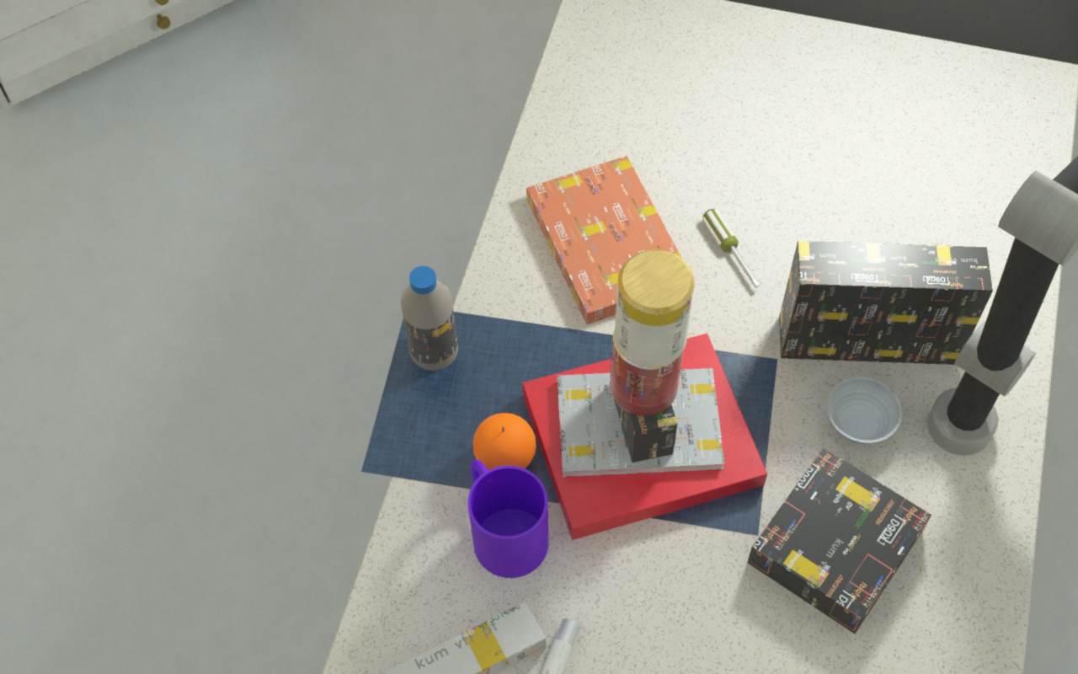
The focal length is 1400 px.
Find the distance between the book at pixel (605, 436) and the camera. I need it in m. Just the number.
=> 1.60
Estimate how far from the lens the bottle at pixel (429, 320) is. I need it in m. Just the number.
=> 1.60
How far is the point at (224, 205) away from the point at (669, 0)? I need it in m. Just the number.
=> 1.05
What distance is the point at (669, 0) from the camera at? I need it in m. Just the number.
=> 2.00
